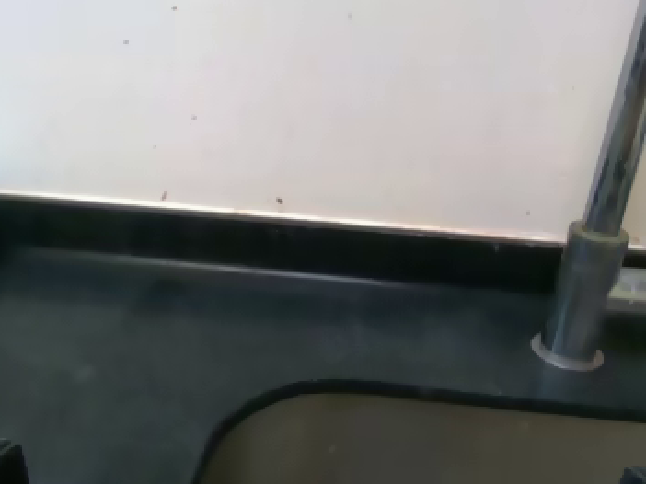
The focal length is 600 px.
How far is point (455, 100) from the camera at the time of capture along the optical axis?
17.84 inches

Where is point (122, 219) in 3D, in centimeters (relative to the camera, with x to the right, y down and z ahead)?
(-16.9, -1.8, 50.9)

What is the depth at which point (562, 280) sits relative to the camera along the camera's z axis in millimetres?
392

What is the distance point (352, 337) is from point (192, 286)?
14.2cm

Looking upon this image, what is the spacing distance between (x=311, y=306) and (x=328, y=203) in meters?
0.089

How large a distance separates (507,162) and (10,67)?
15.61 inches

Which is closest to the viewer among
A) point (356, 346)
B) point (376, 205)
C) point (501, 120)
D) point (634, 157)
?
point (634, 157)

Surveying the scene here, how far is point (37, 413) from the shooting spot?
33.9 centimetres

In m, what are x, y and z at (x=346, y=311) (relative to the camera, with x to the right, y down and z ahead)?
(0.018, 0.053, 0.452)

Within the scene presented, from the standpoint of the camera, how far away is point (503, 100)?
0.450 metres

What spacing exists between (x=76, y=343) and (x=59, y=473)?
12.0cm

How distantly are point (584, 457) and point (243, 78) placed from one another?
0.354 meters

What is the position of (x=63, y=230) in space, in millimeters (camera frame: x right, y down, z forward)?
(-224, -9, 518)

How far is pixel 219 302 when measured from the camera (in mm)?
457

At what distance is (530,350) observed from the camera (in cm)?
41.5

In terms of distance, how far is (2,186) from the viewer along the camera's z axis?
0.525m

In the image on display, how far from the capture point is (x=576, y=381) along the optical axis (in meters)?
0.385

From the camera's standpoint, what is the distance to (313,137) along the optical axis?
1.560ft

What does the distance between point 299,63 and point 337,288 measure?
175mm

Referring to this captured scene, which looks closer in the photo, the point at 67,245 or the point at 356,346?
the point at 356,346

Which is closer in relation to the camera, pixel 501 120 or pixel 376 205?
pixel 501 120

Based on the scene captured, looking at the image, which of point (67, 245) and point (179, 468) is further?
point (67, 245)

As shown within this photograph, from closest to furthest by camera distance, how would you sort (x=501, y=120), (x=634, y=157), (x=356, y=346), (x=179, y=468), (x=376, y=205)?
(x=179, y=468) < (x=634, y=157) < (x=356, y=346) < (x=501, y=120) < (x=376, y=205)
